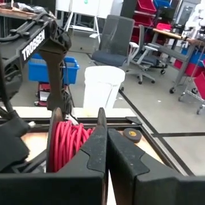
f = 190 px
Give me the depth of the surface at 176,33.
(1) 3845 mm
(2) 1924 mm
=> 1
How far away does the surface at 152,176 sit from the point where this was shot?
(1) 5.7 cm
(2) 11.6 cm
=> 1
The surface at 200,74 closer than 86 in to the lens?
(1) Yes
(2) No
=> 2
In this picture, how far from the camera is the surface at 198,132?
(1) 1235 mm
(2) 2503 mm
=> 2
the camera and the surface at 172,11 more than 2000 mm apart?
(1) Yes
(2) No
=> 1
